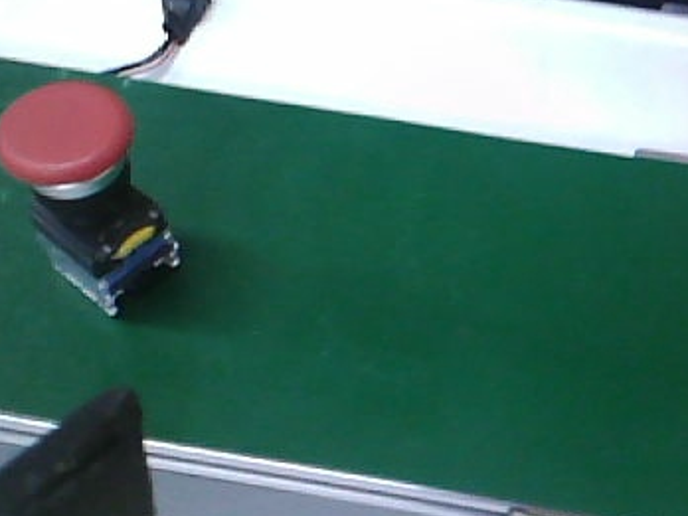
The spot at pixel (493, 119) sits 19 inches from the camera.
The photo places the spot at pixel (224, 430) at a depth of 12 inches.
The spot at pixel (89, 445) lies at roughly 4 inches from the camera.
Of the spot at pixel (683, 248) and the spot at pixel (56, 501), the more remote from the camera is the spot at pixel (683, 248).
